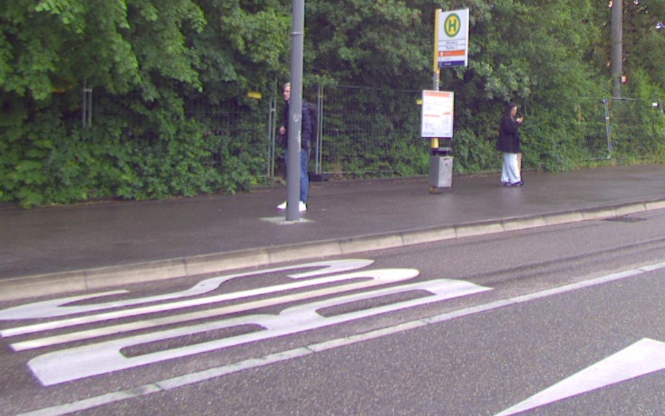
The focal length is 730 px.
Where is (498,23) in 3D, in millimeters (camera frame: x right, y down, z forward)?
(3956, -4204, 16814)

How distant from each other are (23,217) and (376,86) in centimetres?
806

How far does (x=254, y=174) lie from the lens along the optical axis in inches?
536

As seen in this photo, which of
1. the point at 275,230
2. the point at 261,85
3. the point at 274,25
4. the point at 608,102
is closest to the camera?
the point at 275,230

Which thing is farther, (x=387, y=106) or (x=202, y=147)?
(x=387, y=106)

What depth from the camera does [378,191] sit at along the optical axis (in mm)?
13655

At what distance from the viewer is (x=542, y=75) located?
1869 cm

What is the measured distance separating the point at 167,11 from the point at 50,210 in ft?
11.3

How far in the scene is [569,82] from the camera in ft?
62.1

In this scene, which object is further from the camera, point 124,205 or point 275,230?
point 124,205

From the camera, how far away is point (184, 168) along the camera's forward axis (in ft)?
43.1

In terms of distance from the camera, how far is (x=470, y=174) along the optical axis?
56.2ft

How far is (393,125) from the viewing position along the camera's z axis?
53.5 feet

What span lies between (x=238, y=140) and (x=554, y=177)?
7438 millimetres

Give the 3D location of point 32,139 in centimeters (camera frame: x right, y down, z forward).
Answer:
(-466, -106, 1183)

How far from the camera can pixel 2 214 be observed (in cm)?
1097

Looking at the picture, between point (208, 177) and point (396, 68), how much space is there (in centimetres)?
461

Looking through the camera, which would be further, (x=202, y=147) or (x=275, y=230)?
(x=202, y=147)

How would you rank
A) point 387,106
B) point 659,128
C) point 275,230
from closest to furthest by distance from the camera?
1. point 275,230
2. point 387,106
3. point 659,128

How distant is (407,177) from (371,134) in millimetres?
1239

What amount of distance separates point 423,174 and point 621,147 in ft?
29.6

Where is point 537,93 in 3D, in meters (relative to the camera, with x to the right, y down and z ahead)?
(5.57, -2.95, 19.15)

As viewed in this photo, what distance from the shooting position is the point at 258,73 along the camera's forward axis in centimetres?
1375
